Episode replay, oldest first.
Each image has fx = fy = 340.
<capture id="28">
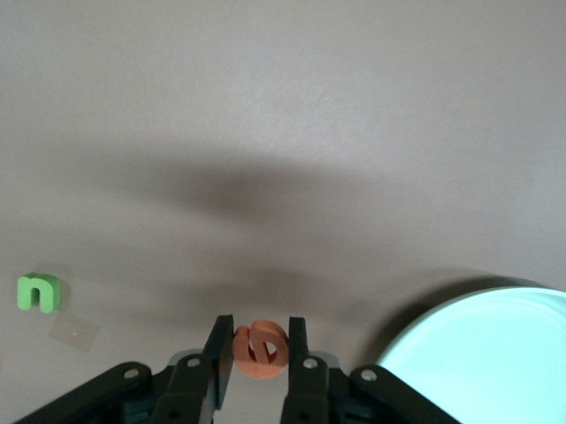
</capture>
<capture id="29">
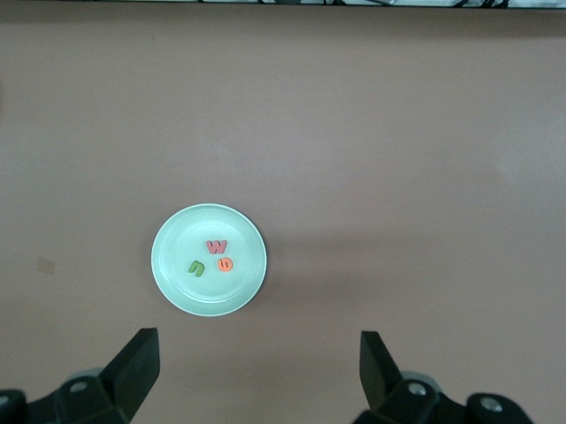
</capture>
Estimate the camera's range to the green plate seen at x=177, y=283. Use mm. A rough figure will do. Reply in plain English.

It's 611 mm away.

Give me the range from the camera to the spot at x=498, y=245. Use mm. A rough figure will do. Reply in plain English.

About 626 mm.

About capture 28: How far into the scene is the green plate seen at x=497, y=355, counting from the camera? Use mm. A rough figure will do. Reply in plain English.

Maybe 244 mm.

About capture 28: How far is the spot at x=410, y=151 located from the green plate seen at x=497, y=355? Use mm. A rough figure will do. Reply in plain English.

Approximately 160 mm.

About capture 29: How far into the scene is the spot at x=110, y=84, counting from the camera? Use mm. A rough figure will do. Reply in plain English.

Looks like 590 mm.

